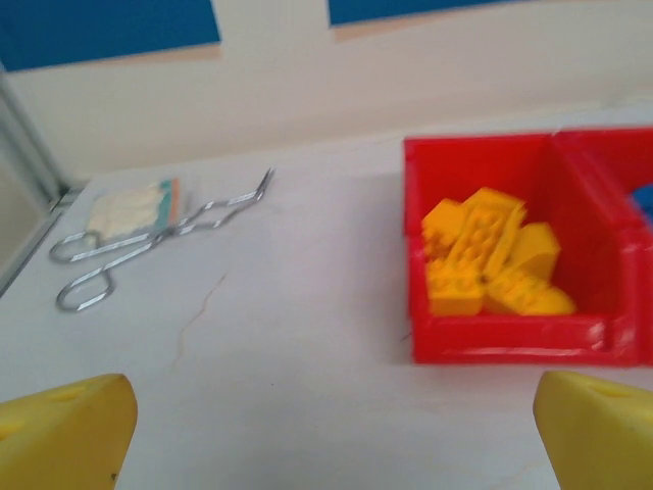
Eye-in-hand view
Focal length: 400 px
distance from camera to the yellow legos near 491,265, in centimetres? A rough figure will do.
about 27cm

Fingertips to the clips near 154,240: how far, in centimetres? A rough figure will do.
about 34cm

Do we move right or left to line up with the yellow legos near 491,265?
right

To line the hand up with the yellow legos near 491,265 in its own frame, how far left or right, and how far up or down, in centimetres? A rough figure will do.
right 11cm, down 6cm

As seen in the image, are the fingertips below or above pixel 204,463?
above

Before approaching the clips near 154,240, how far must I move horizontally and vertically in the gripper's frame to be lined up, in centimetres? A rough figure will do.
left 17cm, down 9cm

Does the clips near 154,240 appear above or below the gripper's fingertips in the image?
above

